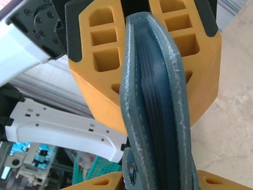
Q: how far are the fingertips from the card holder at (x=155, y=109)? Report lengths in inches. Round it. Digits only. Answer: 2
